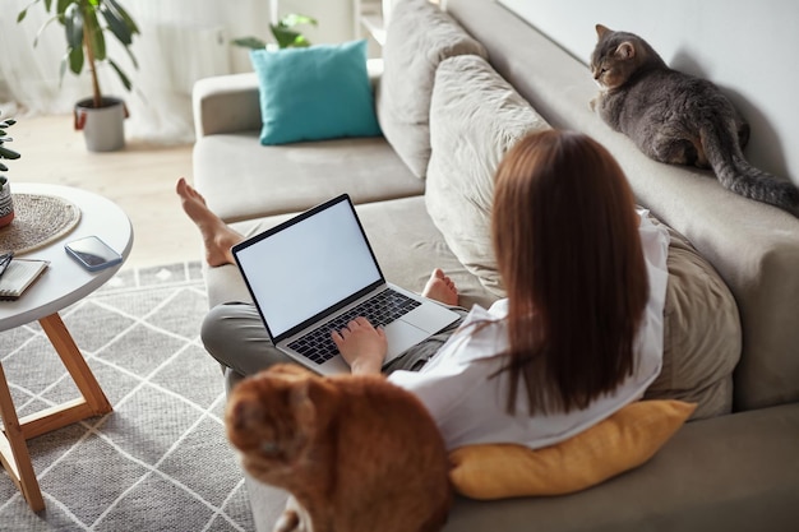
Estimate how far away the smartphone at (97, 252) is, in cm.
191.7
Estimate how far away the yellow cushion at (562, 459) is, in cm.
123.5
